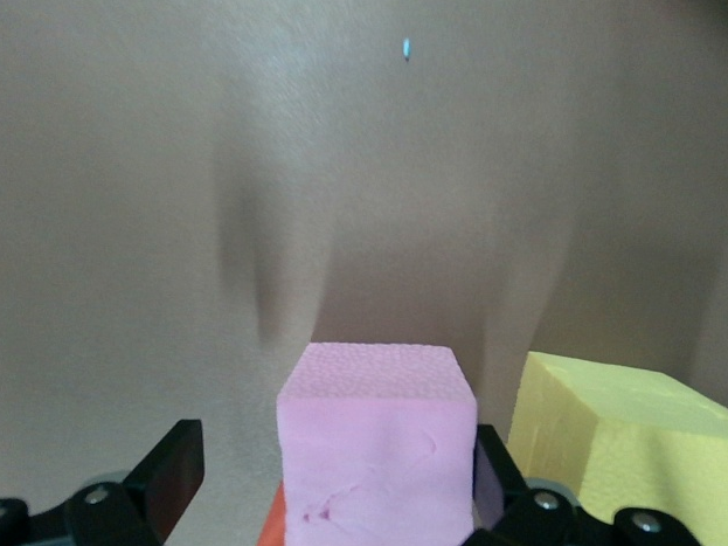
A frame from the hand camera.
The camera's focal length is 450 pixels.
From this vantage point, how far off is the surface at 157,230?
Looks like 18.6 centimeters.
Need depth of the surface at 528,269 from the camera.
18.2 centimeters, roughly.
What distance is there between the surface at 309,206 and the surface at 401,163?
Close to 4.0 centimeters.
